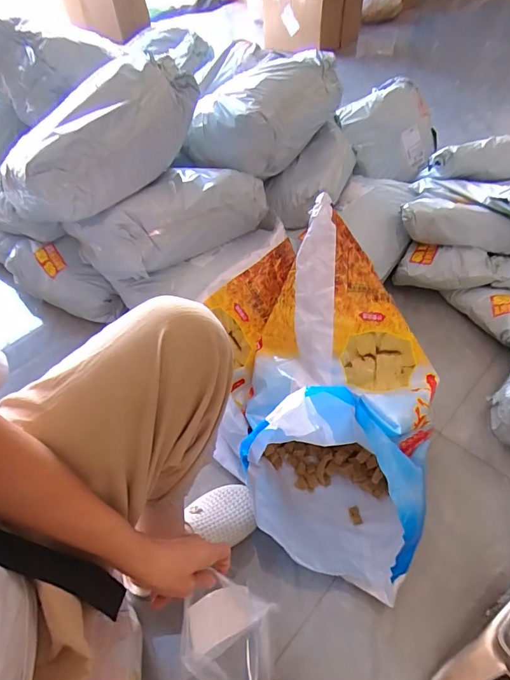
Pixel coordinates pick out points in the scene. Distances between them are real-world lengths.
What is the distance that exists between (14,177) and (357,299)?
645 millimetres

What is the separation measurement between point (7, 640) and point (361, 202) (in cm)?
97.9

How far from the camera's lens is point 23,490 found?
352 mm

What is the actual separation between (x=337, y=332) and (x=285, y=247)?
26.7cm

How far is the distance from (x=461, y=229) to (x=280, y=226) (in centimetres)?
39.3

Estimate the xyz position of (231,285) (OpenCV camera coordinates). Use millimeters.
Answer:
(-47, -107, 809)

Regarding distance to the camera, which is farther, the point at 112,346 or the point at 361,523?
the point at 361,523

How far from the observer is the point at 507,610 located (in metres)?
0.536

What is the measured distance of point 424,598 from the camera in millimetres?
622

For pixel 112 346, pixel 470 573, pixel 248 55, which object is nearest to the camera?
pixel 112 346

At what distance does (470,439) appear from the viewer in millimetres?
782

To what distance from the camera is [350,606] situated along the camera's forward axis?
24.60 inches

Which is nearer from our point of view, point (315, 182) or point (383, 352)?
point (383, 352)

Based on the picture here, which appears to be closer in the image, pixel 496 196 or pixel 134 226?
pixel 134 226

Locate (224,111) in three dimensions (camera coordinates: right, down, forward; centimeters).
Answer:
(-6.5, -48.5, 86.4)

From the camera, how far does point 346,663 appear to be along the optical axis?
1.899ft

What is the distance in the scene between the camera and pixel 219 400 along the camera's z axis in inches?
17.44

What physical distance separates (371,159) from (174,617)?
1126 mm

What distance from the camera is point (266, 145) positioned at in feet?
2.812

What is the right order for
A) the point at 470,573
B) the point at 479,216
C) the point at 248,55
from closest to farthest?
the point at 470,573, the point at 479,216, the point at 248,55

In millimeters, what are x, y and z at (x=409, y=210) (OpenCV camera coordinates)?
(326, -274, 869)

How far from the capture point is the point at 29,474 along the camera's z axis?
355mm

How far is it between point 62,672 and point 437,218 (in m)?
0.945
